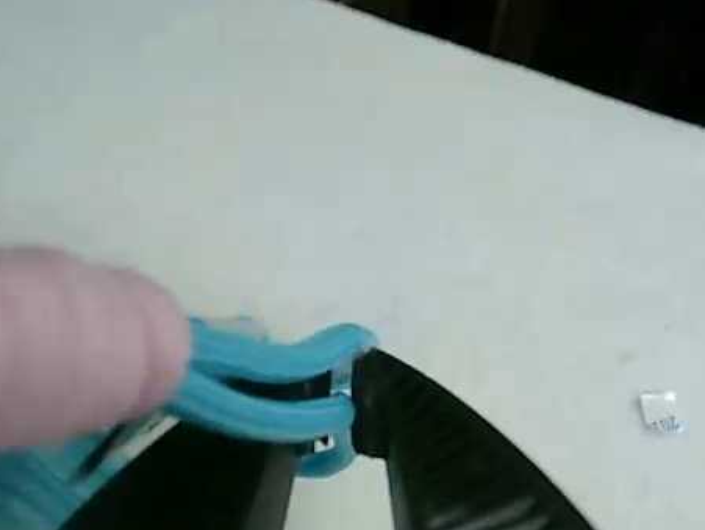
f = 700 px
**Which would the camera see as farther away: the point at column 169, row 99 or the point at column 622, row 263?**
the point at column 169, row 99

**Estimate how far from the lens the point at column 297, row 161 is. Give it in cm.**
~31 cm

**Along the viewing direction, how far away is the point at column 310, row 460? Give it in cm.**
~13 cm

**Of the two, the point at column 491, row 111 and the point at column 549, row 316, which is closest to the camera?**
the point at column 549, row 316

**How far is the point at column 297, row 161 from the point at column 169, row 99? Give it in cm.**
~7 cm

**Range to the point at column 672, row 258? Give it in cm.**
~28 cm

